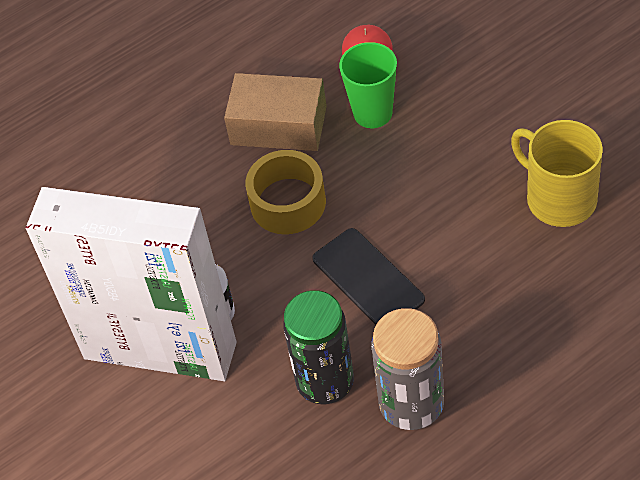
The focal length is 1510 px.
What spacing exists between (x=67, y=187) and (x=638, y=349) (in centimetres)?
75.1

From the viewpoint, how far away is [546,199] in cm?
181.8

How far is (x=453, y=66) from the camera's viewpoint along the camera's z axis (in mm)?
2012

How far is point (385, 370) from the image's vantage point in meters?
1.61

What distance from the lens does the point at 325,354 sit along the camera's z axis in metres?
1.65

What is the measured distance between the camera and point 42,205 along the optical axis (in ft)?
5.23

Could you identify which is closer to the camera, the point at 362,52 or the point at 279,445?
the point at 279,445

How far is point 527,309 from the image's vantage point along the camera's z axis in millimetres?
1792

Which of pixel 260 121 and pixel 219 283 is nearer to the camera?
pixel 219 283

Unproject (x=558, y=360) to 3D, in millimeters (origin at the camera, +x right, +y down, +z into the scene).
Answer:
(276, 139, 1750)

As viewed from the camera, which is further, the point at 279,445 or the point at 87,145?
the point at 87,145

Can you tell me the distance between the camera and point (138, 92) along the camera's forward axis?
2037 mm

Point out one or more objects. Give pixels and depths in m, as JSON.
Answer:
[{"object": "mug", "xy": [563, 158], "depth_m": 1.875}, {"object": "box", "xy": [276, 111], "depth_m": 1.922}]

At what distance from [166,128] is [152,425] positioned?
438 millimetres

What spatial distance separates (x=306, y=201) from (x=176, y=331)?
0.26 m

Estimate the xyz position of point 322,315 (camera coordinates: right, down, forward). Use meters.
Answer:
(0.003, 0.082, 1.638)

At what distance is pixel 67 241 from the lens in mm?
1585

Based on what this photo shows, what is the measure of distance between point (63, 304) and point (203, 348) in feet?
0.54
